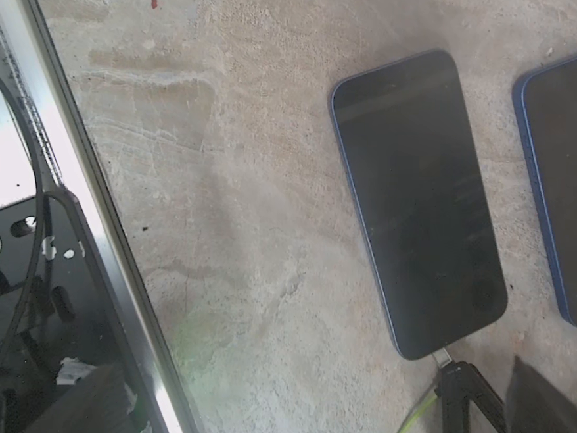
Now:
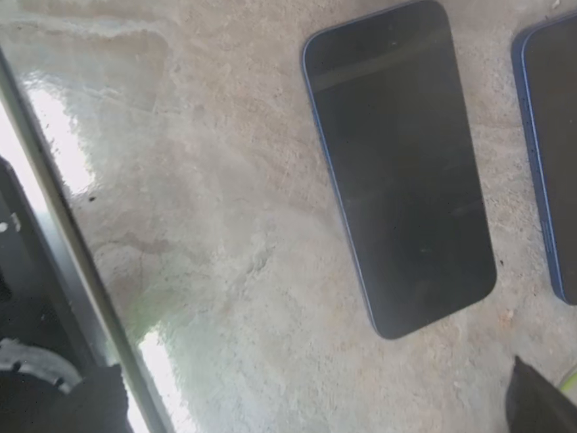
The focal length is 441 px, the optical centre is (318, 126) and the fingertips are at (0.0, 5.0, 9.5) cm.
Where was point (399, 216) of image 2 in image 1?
[417, 242]
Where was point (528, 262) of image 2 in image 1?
[535, 287]
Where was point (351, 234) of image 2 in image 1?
[374, 259]
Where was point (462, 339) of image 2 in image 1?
[478, 360]
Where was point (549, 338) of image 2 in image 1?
[558, 360]
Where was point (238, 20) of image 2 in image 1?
[274, 69]
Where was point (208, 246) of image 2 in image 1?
[246, 272]
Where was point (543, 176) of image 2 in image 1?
[546, 205]
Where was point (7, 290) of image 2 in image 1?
[70, 312]
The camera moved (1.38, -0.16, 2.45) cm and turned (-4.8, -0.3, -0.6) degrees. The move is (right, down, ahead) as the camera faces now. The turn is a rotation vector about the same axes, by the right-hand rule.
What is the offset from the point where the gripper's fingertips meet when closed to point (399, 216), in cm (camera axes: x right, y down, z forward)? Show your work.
Same point in image 1: (417, 242)
Lens distortion: small
Without the rotation = (417, 242) rotated by (4.8, 0.3, 0.6) degrees = (417, 204)
Disparity in x = 417 - 399 = 18 px
Pixels from centre = 417 - 318 = 99 px
Depth = (focal length * move right - pixels from centre * move ahead) / disparity = (441 * 1.38 - 99 * 2.45) / 18 = (608.58 - 242.55) / 18 = 366.03 / 18 = 20.3 cm
Right of the camera ≈ 3.8 cm
Down from the camera ≈ 3.8 cm
From the fingertips = (right, down, depth) - fingertips = (3.8, 3.8, 20.3) - (0.0, 5.0, 9.5) = (3.8, -1.2, 10.8) cm
Between the fingers? no
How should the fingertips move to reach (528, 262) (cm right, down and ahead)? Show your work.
Same point in image 1: (535, 287)
Lens distortion: small, but non-square pixels can throw off triangulation
Depth ≈ 23.4 cm
Right of the camera ≈ 11.2 cm
Down from the camera ≈ 6.7 cm
From the fingertips = (right, down, depth) - fingertips = (11.2, 6.7, 23.4) - (0.0, 5.0, 9.5) = (11.2, 1.7, 13.9) cm
Between the fingers? no
